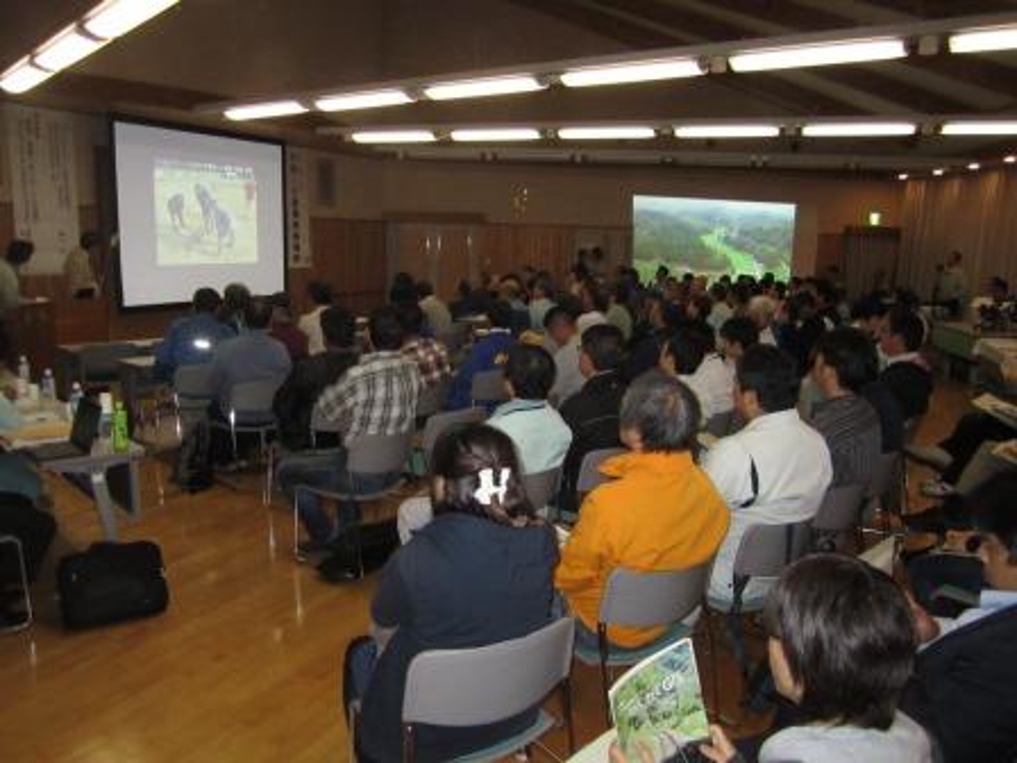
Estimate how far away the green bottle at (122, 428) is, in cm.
432.0
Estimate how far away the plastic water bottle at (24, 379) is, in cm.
494.7
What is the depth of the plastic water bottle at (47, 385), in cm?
518.4
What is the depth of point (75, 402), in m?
4.719
